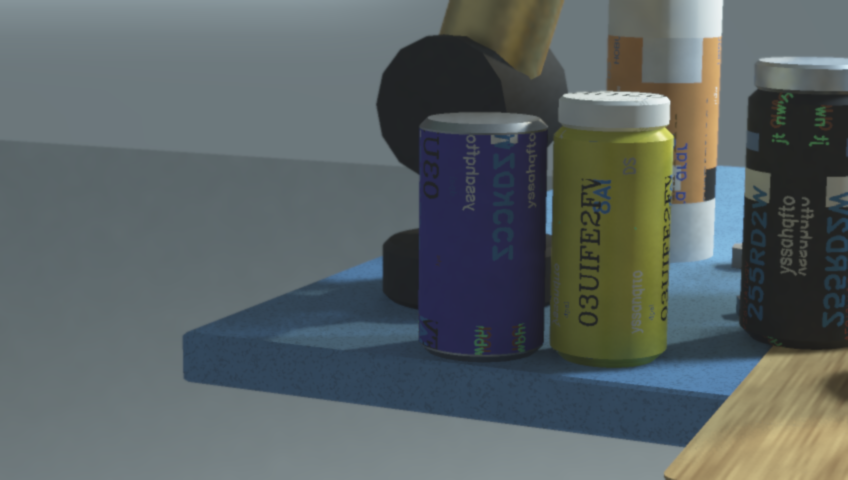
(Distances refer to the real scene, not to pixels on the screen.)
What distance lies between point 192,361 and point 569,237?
225mm

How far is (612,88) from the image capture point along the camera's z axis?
1104 mm

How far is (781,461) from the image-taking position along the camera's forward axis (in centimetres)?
67.3

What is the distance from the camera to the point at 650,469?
2.570 meters

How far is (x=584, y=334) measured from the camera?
821 mm

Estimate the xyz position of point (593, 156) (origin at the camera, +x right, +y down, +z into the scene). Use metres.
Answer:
(0.083, -0.041, 0.804)

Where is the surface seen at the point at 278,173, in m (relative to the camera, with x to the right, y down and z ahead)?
(-0.519, -0.237, 5.847)

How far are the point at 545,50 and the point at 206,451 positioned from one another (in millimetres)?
1808

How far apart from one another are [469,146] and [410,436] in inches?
77.12

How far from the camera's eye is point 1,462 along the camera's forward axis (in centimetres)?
258.8

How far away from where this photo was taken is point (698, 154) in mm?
1093

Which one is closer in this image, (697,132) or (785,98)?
(785,98)

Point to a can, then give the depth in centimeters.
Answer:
(482, 235), 82.0 centimeters

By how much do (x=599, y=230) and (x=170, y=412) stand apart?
7.047 feet

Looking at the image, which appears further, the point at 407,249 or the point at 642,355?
the point at 407,249

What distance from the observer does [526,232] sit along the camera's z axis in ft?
2.716

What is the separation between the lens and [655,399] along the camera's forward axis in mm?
791
